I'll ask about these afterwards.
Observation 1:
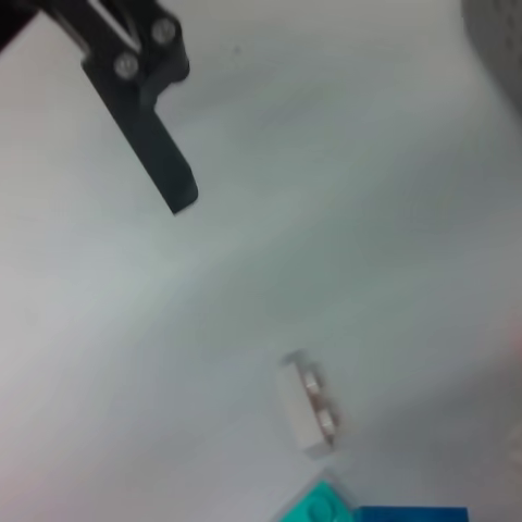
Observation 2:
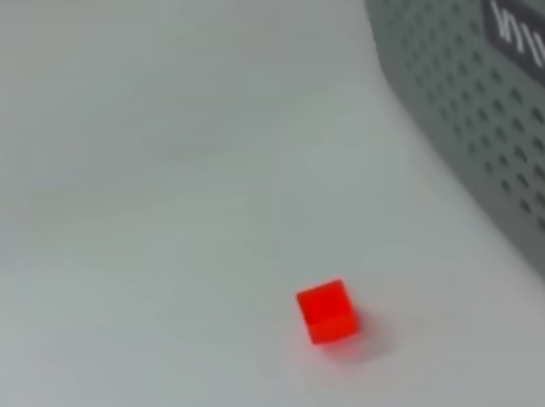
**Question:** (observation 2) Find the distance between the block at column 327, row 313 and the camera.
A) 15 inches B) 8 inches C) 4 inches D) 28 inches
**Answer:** A) 15 inches

